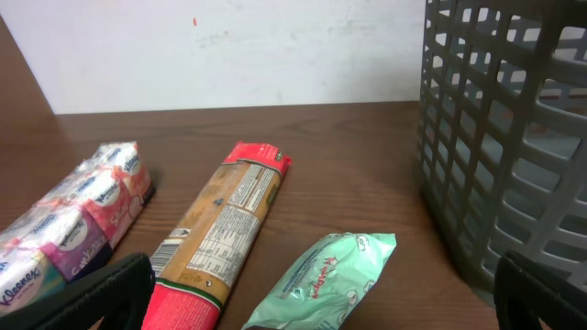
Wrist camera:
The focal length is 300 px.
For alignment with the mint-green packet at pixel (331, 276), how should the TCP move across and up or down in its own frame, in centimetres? right by 2.8; down by 10.3
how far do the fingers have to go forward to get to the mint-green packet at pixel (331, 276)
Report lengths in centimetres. 9.5
